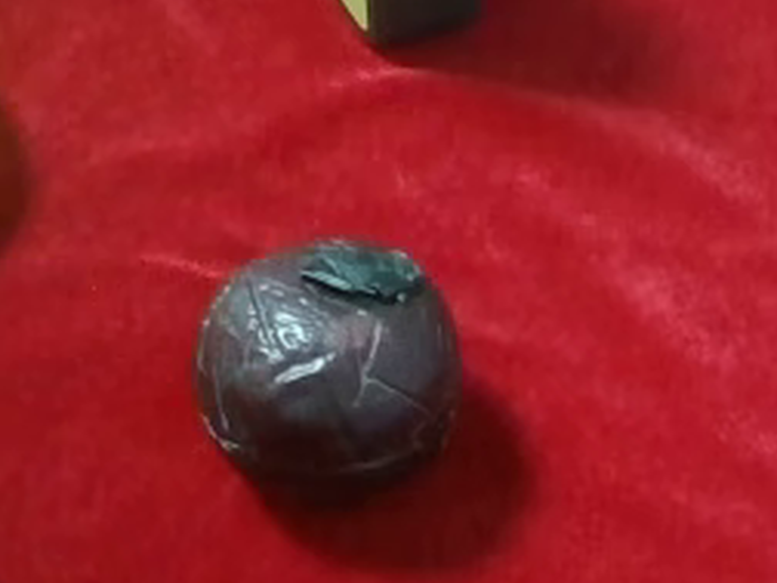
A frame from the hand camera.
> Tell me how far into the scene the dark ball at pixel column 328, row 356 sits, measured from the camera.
39.2 cm.
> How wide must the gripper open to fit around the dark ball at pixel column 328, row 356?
5.7 cm.
